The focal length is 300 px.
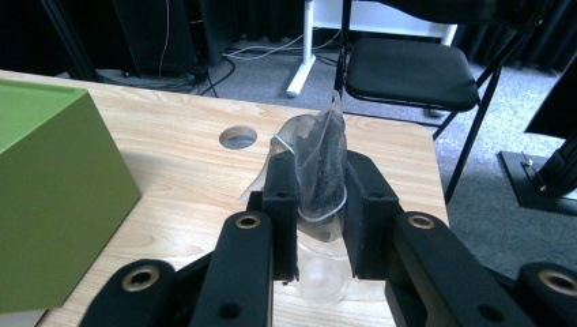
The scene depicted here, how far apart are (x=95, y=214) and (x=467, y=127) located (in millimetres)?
1523

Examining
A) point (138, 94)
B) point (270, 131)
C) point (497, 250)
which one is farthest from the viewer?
point (497, 250)

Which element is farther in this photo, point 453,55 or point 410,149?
point 453,55

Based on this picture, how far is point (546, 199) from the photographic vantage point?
1042mm

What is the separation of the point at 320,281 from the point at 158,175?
21.9cm

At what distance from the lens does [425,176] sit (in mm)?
337

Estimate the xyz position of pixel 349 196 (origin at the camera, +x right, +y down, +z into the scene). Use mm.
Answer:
(18, 10, 88)

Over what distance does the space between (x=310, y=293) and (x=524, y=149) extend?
1.449 m

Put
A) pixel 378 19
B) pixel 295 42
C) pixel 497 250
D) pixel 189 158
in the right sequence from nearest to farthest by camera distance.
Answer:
pixel 189 158 → pixel 497 250 → pixel 378 19 → pixel 295 42

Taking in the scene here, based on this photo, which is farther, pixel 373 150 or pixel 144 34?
pixel 144 34

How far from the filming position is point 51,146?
0.206 m

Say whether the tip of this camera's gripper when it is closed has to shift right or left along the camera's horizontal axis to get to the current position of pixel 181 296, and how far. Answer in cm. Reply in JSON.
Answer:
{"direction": "left", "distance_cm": 3.1}

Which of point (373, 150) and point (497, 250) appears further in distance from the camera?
point (497, 250)

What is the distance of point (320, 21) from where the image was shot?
1.663 meters

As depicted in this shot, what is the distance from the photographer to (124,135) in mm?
395

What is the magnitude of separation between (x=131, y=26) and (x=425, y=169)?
1431 mm

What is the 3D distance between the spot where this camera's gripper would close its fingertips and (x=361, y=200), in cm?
3.7

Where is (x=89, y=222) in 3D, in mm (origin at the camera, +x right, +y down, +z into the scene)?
(-169, 51, 249)

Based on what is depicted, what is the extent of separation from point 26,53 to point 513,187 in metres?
2.030

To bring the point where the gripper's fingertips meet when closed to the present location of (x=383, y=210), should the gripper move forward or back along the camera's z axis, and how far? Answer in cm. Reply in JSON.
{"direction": "back", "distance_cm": 3.8}

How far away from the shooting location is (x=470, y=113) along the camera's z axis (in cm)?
145.7

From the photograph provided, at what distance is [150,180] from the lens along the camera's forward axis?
33.5 cm

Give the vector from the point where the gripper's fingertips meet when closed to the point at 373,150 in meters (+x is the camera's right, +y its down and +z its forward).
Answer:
(0.098, -0.022, 0.257)

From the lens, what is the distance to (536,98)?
1560mm

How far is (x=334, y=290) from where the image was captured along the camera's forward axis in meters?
0.240

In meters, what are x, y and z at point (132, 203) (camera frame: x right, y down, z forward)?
(-0.160, 0.042, 0.303)

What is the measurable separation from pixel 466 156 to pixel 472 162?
0.389m
